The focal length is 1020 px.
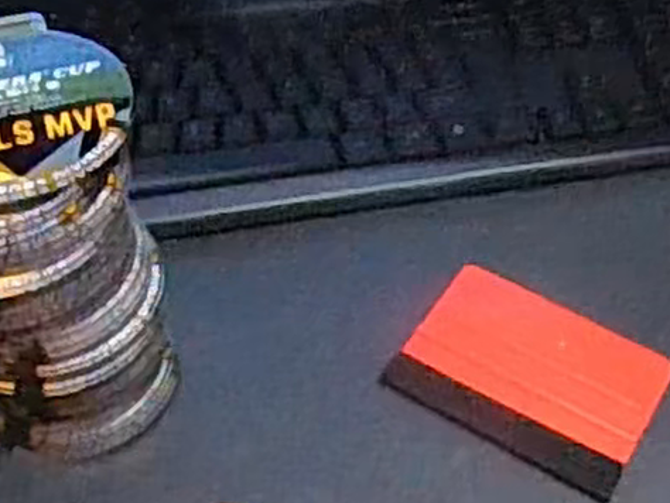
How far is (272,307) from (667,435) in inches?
6.64

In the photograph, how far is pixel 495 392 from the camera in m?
0.405

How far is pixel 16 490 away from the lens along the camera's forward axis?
38.7 cm

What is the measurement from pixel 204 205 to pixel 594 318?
177 mm

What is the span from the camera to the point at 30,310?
0.328 m

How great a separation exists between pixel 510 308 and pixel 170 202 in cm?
15.5

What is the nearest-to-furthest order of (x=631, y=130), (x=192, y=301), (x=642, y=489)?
(x=642, y=489) < (x=192, y=301) < (x=631, y=130)

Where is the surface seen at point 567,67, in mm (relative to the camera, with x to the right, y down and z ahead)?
(117, -93, 504)

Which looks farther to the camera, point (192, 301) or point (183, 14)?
point (183, 14)

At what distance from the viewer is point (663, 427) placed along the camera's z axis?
0.395 metres

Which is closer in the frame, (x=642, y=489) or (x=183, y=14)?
(x=642, y=489)

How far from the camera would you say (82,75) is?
13.35 inches

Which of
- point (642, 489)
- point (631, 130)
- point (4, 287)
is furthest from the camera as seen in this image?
point (631, 130)

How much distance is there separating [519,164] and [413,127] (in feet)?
0.175

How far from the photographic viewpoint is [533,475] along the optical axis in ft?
1.266

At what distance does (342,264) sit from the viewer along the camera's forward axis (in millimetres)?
447

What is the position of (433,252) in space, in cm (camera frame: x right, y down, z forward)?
(4.4, 0.0, 45.4)

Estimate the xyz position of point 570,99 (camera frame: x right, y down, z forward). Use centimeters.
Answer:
(11.6, -7.5, 49.4)

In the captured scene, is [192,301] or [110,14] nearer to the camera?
[192,301]

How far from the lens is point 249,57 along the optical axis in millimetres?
502

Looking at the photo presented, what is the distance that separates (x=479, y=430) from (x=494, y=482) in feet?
0.071

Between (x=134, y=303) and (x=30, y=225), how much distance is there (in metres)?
0.058

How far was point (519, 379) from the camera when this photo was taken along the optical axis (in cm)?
41.0
